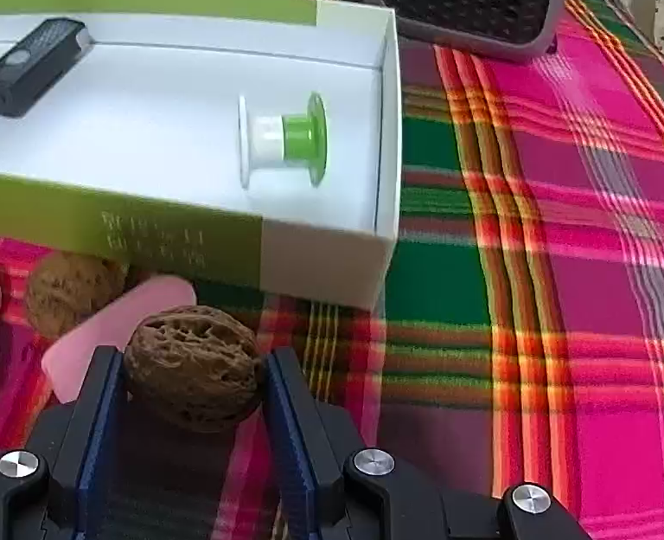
- What depth would a depth sensor at the camera report for the spot at pixel [411, 339]?
A. 9.1 centimetres
B. 55.0 centimetres
C. 16.5 centimetres
D. 30.2 centimetres
- C
- Work out which of the spot at pixel [153, 387] and the spot at pixel [86, 330] is closer to the camera.
A. the spot at pixel [86, 330]
B. the spot at pixel [153, 387]
- B
- What is the direct line distance between the spot at pixel [67, 376] and the spot at pixel [86, 330]?
- 1.4 centimetres
